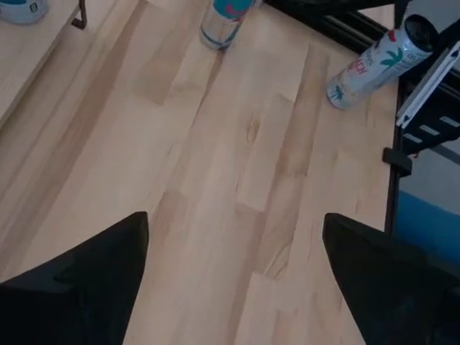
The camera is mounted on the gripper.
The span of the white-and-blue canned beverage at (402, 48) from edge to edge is 5.2 centimetres.
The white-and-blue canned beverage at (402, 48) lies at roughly 38.5 centimetres from the camera.
